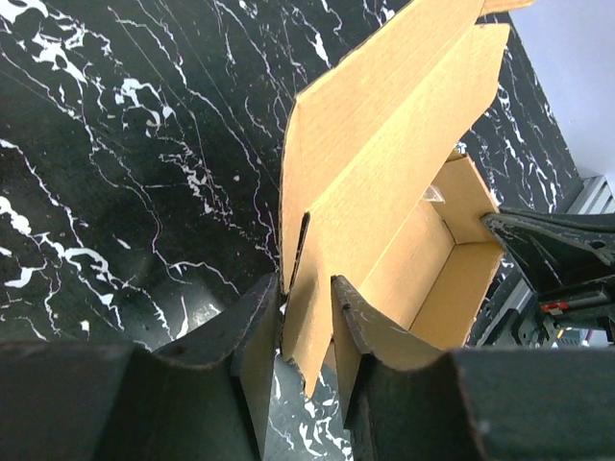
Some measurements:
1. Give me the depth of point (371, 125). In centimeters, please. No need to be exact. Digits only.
15
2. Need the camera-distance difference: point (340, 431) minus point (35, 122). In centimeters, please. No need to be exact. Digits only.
9
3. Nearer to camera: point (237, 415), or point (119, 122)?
point (237, 415)
